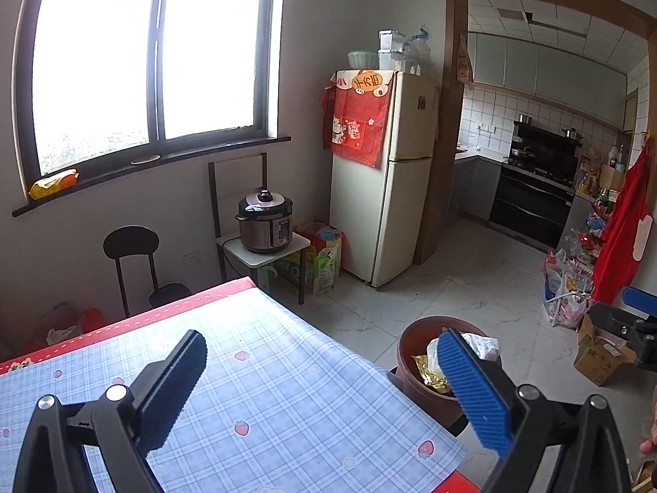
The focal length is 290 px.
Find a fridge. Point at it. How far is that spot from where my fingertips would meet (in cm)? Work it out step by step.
Where the fingertips would meet: pixel (322, 328), depth ≈ 13.1 cm
Fridge: pixel (375, 205), depth ≈ 169.3 cm
Ahead = object depth − fingertip depth = 169.3 − 13.1 = 156.2 cm
Right of the fingertips ≈ 31.7 cm
Down from the fingertips ≈ -32.1 cm
Straight-line distance = √(ahead² + right² + down²) = √(156.2² + 31.7² + (-32.1)²) = 162.6 cm
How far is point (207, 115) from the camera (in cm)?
140.5
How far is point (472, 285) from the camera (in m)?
2.013
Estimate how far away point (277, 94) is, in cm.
149.4
